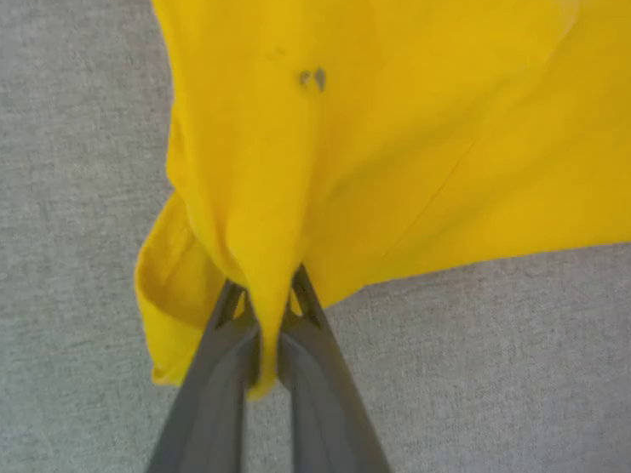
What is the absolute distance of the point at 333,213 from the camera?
0.124m

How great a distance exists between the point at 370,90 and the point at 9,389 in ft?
0.438

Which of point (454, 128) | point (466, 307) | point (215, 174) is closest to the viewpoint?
point (215, 174)

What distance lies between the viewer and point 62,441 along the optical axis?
0.384ft

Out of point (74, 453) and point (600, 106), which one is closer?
point (74, 453)

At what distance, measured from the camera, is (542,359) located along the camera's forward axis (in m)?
0.157

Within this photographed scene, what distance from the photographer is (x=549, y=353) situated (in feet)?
0.515

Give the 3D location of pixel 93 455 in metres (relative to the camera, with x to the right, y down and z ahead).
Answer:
(-0.065, 0.064, 0.120)

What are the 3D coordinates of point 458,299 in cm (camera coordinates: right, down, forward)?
(4.8, 2.1, 14.7)

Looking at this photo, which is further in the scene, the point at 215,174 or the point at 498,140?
the point at 498,140

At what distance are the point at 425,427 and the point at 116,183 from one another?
128 millimetres

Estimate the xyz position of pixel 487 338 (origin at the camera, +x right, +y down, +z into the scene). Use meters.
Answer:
(0.059, 0.035, 0.151)

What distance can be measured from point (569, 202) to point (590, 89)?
3.8 centimetres

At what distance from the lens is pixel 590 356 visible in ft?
0.529

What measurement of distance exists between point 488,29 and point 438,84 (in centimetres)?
2.5

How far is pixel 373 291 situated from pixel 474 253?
0.120 ft

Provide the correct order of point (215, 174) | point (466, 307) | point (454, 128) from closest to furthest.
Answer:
point (215, 174), point (454, 128), point (466, 307)

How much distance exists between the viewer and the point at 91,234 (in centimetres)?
11.6

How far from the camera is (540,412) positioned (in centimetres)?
15.9

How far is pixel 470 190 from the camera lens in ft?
0.443

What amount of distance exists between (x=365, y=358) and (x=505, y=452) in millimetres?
64

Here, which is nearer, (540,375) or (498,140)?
(498,140)

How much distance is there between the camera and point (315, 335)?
7.9 cm
